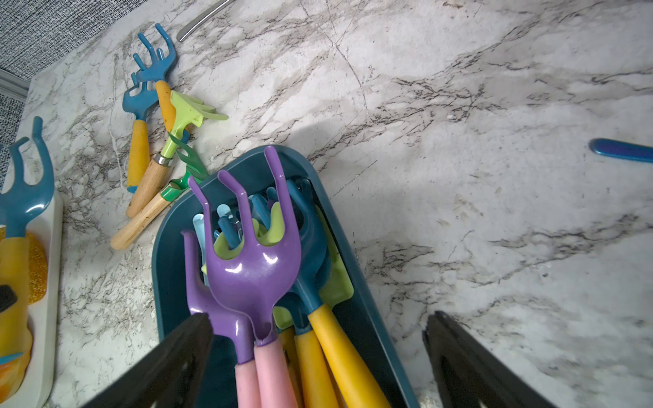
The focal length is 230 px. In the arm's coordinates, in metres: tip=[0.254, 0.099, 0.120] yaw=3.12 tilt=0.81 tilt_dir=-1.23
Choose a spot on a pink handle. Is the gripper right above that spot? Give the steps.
Pink handle: pixel (277, 394)
Spot straight below the gripper: (364, 297)
Error right in the image ≈ -0.042 m
Error up in the image ≈ -0.046 m
Image right, in the arm's axes = (cos(yaw), sin(yaw)) = (cos(3.12), sin(3.12)) = (-1.000, 0.022)
Image up, in the arm's axes = (-sin(yaw), cos(yaw)) = (-0.022, -1.000)
Move = error right * image right + error up * image up = -0.042 * (-1.000, 0.022) + (-0.046) * (-0.022, -1.000) = (0.043, 0.045) m
Target = tip + move = (0.254, 0.099) + (0.043, 0.045) = (0.297, 0.144) m
Length of the move = sqrt(0.043^2 + 0.045^2) = 0.062 m
Lined up (within 0.02 m)? 0.062 >= 0.02, so no
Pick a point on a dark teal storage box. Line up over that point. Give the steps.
Dark teal storage box: pixel (168, 284)
Spot straight below the gripper: (364, 297)
Error right in the image ≈ -0.157 m
Error up in the image ≈ 0.009 m
Image right, in the arm's axes = (cos(yaw), sin(yaw)) = (cos(3.12), sin(3.12)) = (-1.000, 0.022)
Image up, in the arm's axes = (-sin(yaw), cos(yaw)) = (-0.022, -1.000)
Move = error right * image right + error up * image up = -0.157 * (-1.000, 0.022) + 0.009 * (-0.022, -1.000) = (0.157, -0.012) m
Target = tip + move = (0.254, 0.099) + (0.157, -0.012) = (0.411, 0.087) m
Length of the move = sqrt(0.157^2 + (-0.012)^2) = 0.157 m
Lined up to begin with (within 0.02 m)? 0.157 >= 0.02, so no
